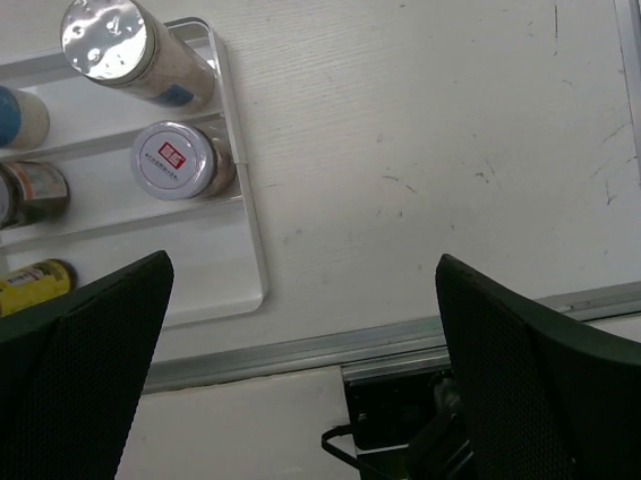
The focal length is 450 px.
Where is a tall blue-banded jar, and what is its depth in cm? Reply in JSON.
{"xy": [0, 117], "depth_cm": 36.8}
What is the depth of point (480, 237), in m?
0.426
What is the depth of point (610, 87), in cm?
40.9
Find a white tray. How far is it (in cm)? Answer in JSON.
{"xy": [113, 224], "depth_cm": 43.8}
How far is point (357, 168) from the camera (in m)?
0.428
